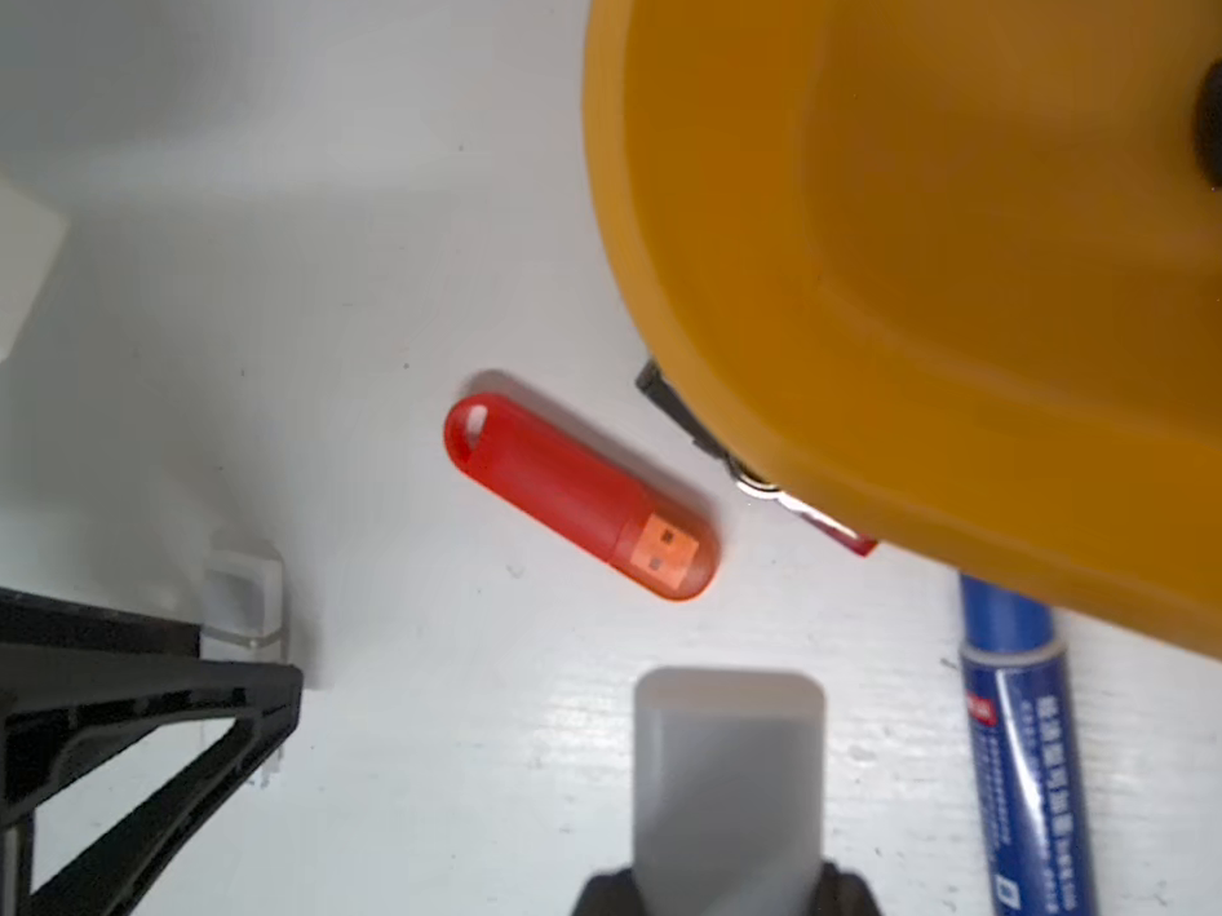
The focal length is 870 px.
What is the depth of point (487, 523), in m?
0.20
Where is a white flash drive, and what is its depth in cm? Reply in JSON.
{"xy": [726, 770], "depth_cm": 8.3}
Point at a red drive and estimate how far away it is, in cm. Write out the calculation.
Position in the image: (580, 503)
Edge pixels: (448, 412), (711, 577)
Apparent span = √((711 − 448)² + (577 − 412)²) = 310 px
Physical span ≈ 6.4 cm
Depth = focal length × physical span / apparent span = 870 × 6.4 / 310 = 18.0 cm
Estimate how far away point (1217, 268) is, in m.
0.15
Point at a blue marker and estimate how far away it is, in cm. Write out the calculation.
Position in the image: (1036, 835)
Edge pixels: (989, 875), (1093, 862)
Apparent span = √((1093 − 989)² + (875 − 862)²) = 105 px
Physical span ≈ 1.9 cm
Depth = focal length × physical span / apparent span = 870 × 1.9 / 105 = 15.7 cm
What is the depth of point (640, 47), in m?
0.11
